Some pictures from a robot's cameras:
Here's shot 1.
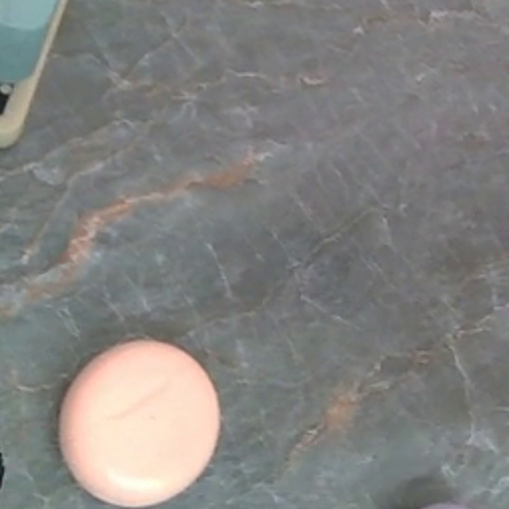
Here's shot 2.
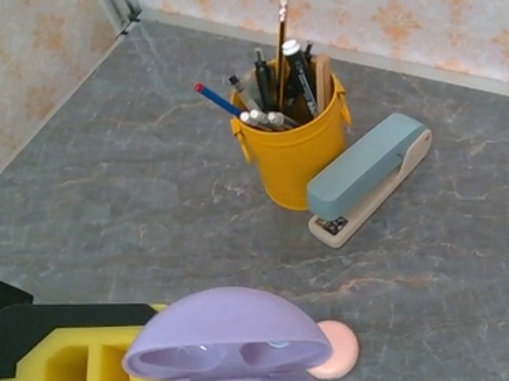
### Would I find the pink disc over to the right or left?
right

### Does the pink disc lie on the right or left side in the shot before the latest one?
left

